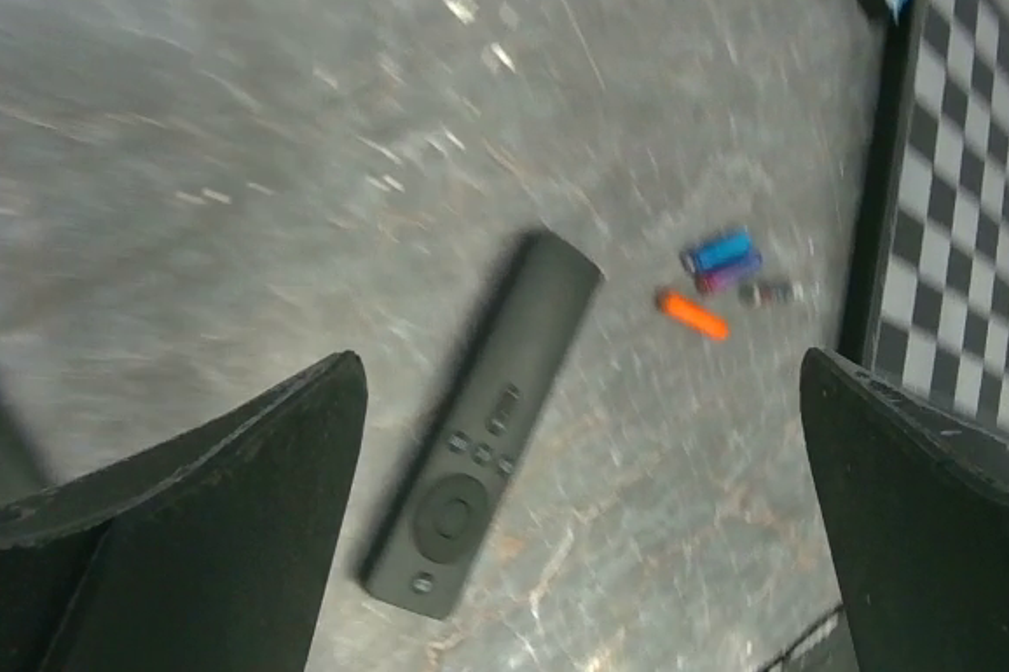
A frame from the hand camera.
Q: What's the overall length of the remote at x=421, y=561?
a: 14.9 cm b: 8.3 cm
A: a
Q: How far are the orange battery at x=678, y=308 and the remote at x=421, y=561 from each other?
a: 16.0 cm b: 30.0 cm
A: a
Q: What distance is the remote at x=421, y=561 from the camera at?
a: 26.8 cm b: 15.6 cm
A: a
